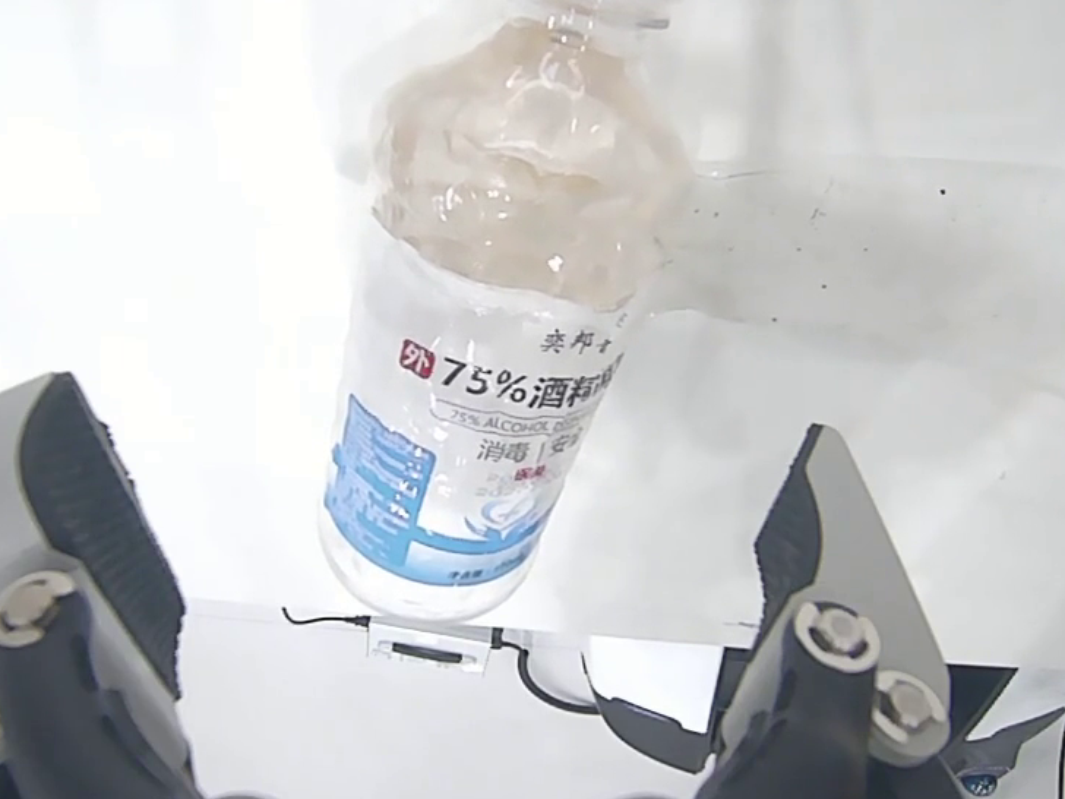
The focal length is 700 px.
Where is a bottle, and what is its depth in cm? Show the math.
Location: (530, 169)
Edge pixels: (372, 208), (660, 264)
Size in the image = √((660 − 372)² + (264 − 208)²) = 293 px
Real size ≈ 5.7 cm
Depth = focal length × real size ÷ size in the image = 700 × 5.7 ÷ 293 = 13.6 cm
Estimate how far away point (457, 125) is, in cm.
12.6
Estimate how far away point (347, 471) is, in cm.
17.1
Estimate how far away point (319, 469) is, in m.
0.256
